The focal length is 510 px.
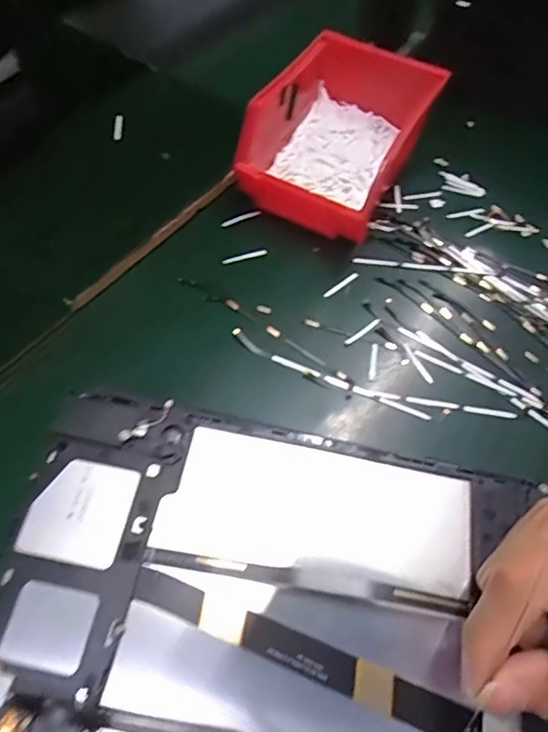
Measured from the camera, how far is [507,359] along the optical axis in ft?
1.091

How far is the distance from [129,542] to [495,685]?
0.144 meters

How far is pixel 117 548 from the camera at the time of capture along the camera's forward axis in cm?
21.3

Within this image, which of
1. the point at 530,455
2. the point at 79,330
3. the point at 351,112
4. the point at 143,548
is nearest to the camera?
the point at 143,548

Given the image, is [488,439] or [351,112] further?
[351,112]

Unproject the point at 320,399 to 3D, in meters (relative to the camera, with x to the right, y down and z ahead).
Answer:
(0.029, 0.021, 0.312)

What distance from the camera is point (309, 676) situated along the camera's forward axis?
194 mm

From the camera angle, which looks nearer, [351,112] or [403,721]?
[403,721]

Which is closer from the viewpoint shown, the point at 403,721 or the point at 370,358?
the point at 403,721

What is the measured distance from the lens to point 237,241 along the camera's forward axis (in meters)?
0.378

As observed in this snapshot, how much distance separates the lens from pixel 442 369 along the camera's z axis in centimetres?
32.7

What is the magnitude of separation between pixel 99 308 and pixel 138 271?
0.037 metres

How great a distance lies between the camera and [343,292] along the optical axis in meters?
0.354

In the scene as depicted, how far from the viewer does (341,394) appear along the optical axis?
0.313 metres

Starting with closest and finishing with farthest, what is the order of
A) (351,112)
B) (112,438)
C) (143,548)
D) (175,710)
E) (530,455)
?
(175,710)
(143,548)
(112,438)
(530,455)
(351,112)

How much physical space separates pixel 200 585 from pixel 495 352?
238 mm

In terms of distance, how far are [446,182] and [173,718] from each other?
0.416 meters

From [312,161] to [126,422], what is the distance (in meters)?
0.260

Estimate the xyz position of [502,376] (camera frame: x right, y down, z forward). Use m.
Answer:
(0.147, 0.007, 0.325)

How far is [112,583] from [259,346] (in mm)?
166

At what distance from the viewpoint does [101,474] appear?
0.743ft

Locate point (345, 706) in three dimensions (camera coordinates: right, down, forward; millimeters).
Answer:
(27, 129, 191)

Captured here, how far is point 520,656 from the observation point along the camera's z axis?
161 mm
